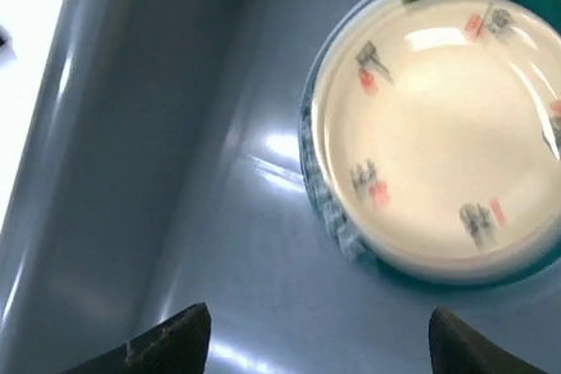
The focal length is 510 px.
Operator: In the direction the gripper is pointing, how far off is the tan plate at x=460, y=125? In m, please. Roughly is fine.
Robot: 0.17 metres
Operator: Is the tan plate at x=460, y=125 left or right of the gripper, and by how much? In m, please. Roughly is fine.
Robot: 0.08 metres right
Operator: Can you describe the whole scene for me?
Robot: A round cream-colored dish with small red and dark decorations sits at the upper right, on or above something with a green edge and a patterned side. Around it is a shiny blue-grey surface with a raised edge on the left, and a bright white area shows in the upper left corner. Two dark gripper fingers poke in from the bottom, and the picture is somewhat blurry.
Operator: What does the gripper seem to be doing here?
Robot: Possibly reaching toward a plate
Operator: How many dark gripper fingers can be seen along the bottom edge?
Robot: Two
